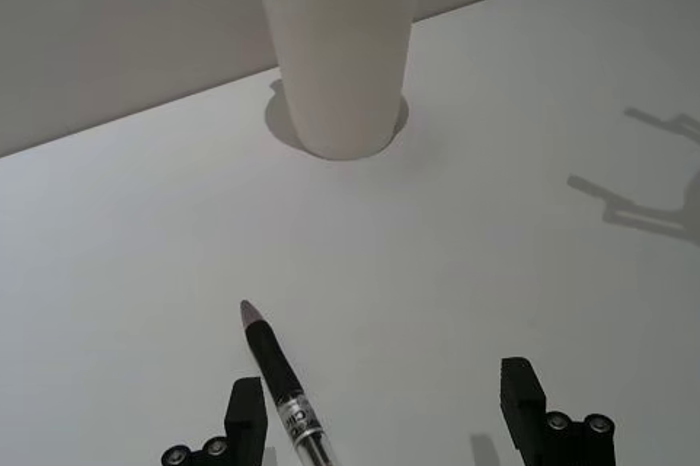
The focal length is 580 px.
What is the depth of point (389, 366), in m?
0.247
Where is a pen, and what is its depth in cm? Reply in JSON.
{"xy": [287, 407], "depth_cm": 22.3}
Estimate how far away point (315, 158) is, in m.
0.348
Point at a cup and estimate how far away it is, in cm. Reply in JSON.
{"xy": [336, 37], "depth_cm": 27.6}
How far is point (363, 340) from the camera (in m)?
0.256
